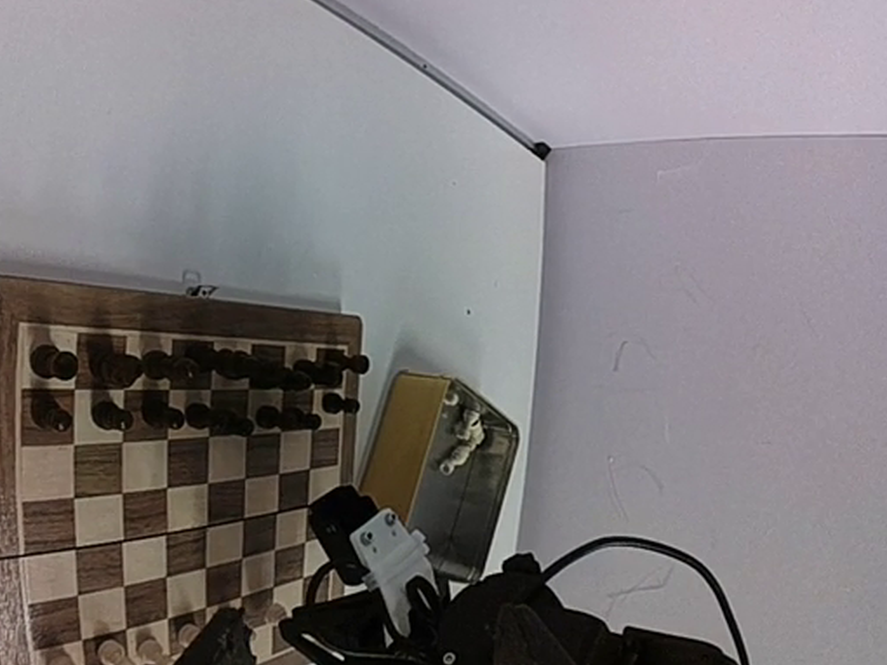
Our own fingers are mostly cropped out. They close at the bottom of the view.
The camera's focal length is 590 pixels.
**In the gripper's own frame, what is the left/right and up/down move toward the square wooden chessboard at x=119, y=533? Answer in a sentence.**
You'd move 5.9 inches left and 5.8 inches down.

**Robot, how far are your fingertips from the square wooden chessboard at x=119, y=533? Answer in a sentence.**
That's about 10.5 inches.

